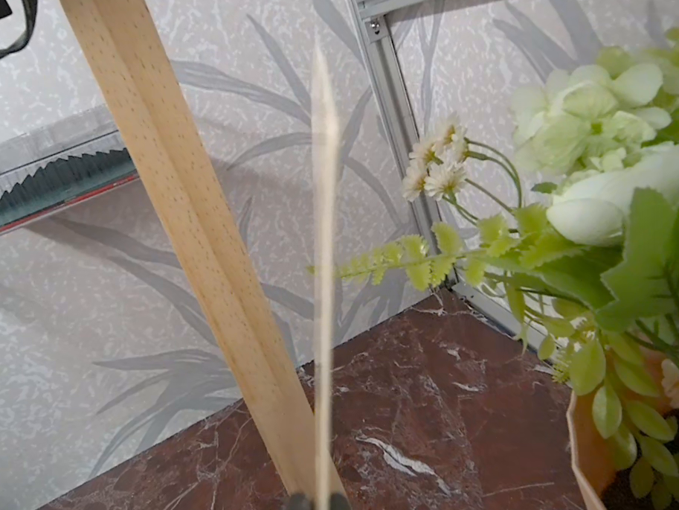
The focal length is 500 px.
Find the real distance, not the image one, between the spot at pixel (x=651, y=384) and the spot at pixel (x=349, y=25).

Around 551 millimetres.

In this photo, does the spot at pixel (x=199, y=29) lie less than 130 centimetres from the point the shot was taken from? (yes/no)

yes

